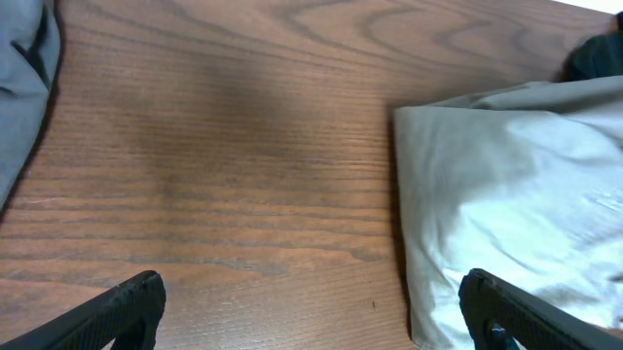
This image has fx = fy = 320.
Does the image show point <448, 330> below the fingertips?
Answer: Yes.
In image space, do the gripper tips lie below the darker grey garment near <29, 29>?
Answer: Yes.
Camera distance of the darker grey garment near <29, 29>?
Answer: The depth is 21.9 centimetres.
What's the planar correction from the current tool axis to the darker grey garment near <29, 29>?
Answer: Move the gripper 19.9 centimetres left and 6.7 centimetres up.
